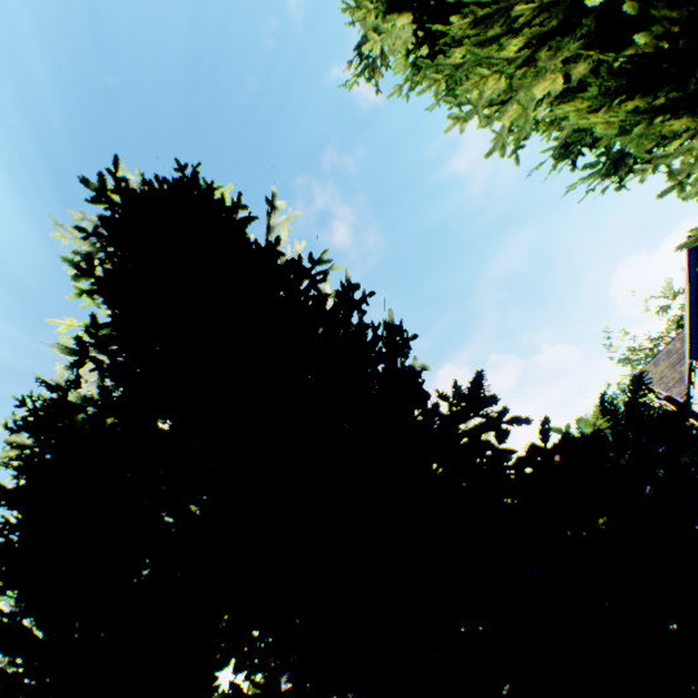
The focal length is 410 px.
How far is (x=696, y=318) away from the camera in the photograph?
22.6m

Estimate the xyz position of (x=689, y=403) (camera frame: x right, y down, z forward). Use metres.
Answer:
(1.88, 0.31, 2.41)

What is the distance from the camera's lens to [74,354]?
13.3 feet

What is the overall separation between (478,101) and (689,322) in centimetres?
2336

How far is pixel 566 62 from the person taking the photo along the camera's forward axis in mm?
5171

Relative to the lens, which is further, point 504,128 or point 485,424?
point 504,128

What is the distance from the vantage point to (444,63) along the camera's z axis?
18.0ft

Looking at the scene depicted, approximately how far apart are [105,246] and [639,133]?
7114mm

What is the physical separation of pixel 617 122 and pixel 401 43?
4667 millimetres

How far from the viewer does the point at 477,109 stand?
18.7 feet

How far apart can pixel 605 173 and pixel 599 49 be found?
1.62 meters

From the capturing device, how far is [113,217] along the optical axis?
511cm

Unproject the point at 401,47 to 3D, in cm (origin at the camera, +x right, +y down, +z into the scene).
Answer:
(80, -479, 682)

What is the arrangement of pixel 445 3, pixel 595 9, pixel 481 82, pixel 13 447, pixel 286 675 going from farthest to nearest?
pixel 13 447
pixel 445 3
pixel 481 82
pixel 595 9
pixel 286 675

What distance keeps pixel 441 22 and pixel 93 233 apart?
6.19 meters

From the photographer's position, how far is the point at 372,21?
699 cm

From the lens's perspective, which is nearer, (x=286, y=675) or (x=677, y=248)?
(x=286, y=675)

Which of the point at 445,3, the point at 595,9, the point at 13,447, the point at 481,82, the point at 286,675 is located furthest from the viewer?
the point at 13,447

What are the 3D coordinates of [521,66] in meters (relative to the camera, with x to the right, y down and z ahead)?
(1.98, -3.27, 5.05)

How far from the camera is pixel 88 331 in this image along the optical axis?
3.94 m

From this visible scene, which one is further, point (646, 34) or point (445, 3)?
point (445, 3)

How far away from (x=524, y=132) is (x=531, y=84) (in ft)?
4.28

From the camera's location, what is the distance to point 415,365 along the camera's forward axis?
5.26 m
